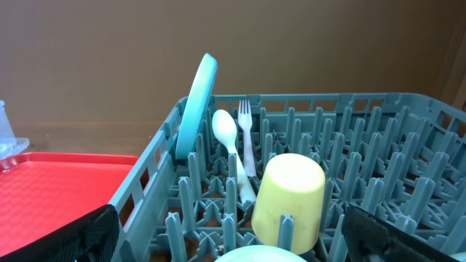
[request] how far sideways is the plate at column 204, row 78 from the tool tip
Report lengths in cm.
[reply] The horizontal offset in the image from the tool tip to the plate at column 204, row 78 is 3.7cm to the left.
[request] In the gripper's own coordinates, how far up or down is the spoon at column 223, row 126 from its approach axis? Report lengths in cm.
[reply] The up/down move of the end effector in its own frame that lines it up with the spoon at column 223, row 126 is 6.2cm down.
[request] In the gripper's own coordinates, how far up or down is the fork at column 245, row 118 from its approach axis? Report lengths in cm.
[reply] The TCP, moving up or down in the gripper's frame to center on the fork at column 245, row 118, needs to go 8.2cm down.
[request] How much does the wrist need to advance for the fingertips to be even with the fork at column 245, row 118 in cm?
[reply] The gripper's remaining advance to be level with the fork is 31.3cm.
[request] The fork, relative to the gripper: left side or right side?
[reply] To line up with the fork, the gripper must shift right.
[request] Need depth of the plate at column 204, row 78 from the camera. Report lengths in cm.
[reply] From the lens, the plate at column 204, row 78 is about 32.5cm away.
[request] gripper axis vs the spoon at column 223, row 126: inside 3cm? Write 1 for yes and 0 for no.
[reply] 0
